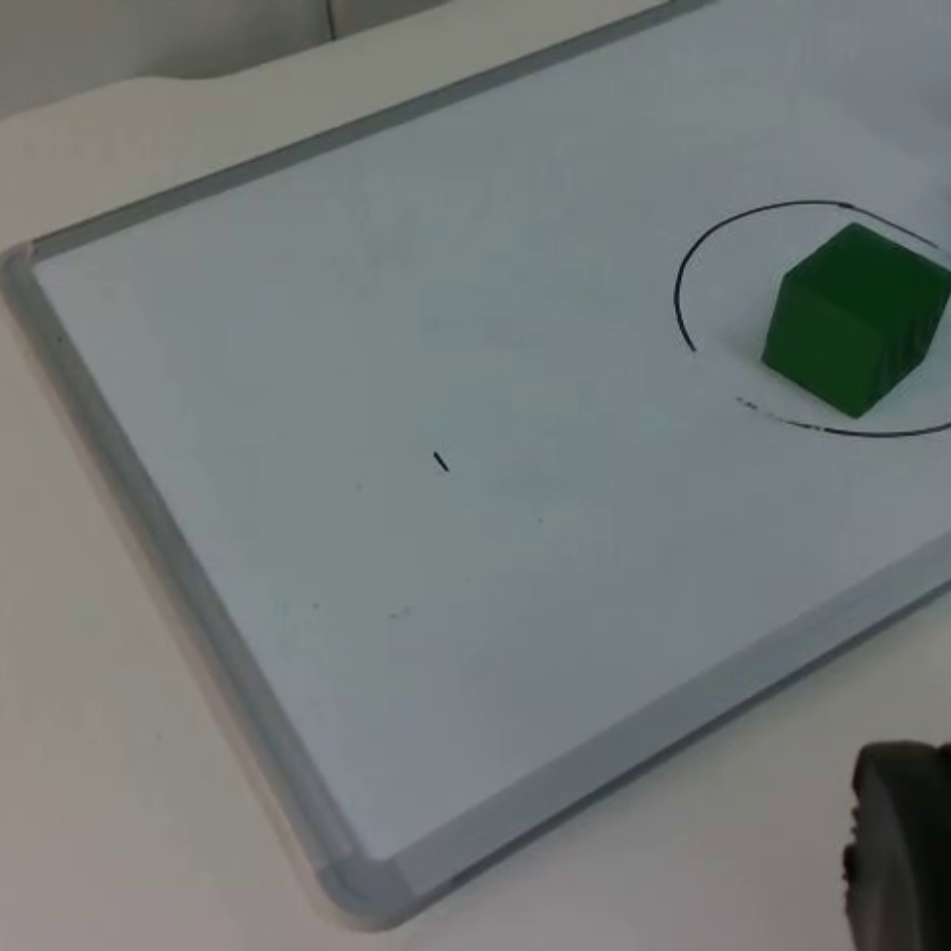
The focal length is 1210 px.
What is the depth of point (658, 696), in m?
0.431
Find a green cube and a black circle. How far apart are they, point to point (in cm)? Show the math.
Green cube: pixel (860, 306), depth ~ 48.4 cm
Black circle: pixel (799, 203), depth ~ 60.4 cm
Gap in the image plane ~ 7.0 cm
Depth gap = 60.4 - 48.4 = 12.0 cm
Total distance = sqrt(gap in the image plane**2 + depth gap**2) = sqrt(7.0**2 + 12.0**2) = 13.9 cm
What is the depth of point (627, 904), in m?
0.386
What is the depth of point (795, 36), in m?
0.700
